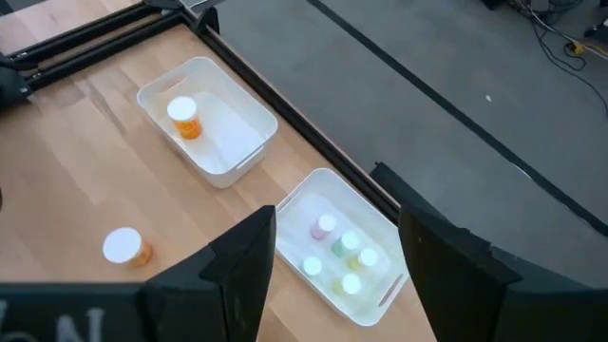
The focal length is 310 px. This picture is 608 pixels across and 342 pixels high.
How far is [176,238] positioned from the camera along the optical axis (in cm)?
46.5

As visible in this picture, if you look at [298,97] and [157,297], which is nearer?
[157,297]

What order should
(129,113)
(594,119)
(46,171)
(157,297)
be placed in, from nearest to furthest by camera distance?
1. (157,297)
2. (46,171)
3. (129,113)
4. (594,119)

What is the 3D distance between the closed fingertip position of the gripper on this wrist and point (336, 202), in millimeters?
407

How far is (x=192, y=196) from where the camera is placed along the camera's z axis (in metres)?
0.498

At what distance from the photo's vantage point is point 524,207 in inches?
63.15

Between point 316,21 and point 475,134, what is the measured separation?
1207 millimetres

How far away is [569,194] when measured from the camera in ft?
5.550

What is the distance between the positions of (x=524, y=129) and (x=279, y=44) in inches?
62.16

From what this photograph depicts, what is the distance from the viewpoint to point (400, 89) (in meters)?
1.831

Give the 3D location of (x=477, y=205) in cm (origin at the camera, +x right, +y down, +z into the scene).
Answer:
(88.8, 17.6, 156.1)

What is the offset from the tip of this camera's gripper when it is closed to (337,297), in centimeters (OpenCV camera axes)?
(4.0, 17.2, 35.2)

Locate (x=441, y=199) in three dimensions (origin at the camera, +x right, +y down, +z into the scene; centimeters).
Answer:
(69.4, 14.0, 154.5)

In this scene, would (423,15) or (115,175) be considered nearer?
(115,175)

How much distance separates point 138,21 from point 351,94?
50.97 inches

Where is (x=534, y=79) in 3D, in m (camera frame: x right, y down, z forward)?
(1.583, -0.632, 2.084)

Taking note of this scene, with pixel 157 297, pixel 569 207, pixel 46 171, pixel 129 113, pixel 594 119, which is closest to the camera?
pixel 157 297

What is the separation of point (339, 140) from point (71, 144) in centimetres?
124.9

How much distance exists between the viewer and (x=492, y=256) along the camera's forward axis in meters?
0.068

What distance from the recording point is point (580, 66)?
7.324ft

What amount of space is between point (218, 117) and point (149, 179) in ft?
0.526

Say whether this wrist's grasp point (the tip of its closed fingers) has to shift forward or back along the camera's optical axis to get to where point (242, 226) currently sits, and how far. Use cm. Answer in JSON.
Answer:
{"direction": "back", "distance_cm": 1.9}

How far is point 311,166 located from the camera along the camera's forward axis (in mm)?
556

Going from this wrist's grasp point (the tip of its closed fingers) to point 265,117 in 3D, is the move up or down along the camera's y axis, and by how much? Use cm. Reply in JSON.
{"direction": "up", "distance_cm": 10.8}

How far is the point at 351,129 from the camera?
164.7 centimetres

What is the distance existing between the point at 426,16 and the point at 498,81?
2.236 feet

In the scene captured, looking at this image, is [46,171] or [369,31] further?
[369,31]
